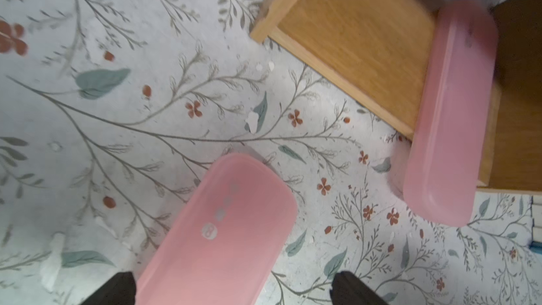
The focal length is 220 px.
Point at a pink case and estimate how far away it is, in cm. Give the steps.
Location: (203, 278)
Edge pixels: (160, 244), (260, 291)
Apparent size = √((260 − 160)² + (291 − 244)²) = 110 px
Real size ≈ 8.0 cm
Depth = focal length × real size ÷ apparent size = 220 × 8.0 ÷ 110 = 16.0 cm
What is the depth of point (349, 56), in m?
0.181
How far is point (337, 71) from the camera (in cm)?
17.6
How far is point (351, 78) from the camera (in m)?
0.181
